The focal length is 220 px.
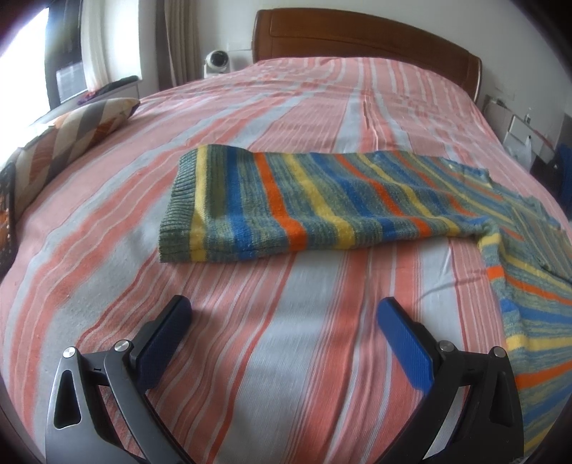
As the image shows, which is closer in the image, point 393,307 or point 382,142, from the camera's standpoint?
point 393,307

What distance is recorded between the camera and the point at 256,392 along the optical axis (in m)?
0.071

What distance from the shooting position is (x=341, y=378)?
75 mm

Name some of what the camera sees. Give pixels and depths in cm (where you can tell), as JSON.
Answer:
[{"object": "small knitted sweater", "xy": [322, 203], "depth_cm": 14.3}, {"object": "patterned pillow", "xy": [72, 139]}, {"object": "wooden headboard", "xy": [358, 39]}, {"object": "white fan", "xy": [216, 61], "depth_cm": 144.2}]

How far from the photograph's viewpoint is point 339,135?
0.247m

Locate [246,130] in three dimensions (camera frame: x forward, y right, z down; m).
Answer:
(0.243, -0.044, -0.127)

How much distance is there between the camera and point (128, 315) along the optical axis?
0.084 metres

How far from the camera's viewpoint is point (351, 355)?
8.2 centimetres

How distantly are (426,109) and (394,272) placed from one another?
0.887 meters

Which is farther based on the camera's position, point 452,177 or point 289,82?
point 289,82

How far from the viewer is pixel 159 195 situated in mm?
149

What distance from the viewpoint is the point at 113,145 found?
23.9 centimetres

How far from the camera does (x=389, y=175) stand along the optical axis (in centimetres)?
18.5

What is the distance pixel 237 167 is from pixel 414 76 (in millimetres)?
1469

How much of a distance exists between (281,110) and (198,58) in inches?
82.98

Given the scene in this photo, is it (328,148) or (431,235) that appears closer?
(431,235)

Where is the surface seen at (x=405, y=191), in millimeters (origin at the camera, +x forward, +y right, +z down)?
(160, 101, -37)

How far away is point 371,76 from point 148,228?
141.1 centimetres
